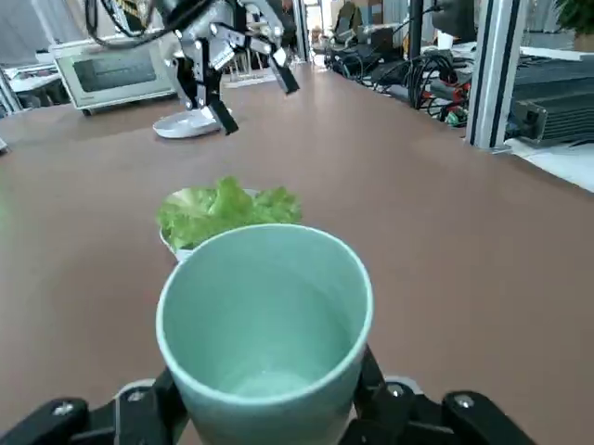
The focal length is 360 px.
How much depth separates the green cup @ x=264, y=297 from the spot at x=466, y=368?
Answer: 9.2cm
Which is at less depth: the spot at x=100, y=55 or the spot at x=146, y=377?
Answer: The spot at x=146, y=377
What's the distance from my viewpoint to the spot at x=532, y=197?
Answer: 41.3cm
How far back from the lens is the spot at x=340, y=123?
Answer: 73.0cm
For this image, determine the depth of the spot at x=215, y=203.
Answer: 35.8cm
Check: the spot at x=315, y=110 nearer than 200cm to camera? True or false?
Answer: True
